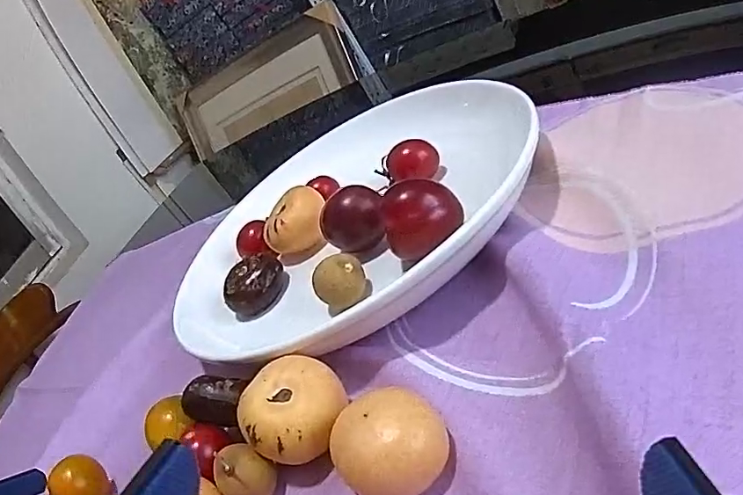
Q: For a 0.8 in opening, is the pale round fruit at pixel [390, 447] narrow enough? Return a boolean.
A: False
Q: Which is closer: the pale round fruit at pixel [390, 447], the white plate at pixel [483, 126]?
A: The pale round fruit
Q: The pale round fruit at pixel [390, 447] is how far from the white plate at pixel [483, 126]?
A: 232 mm
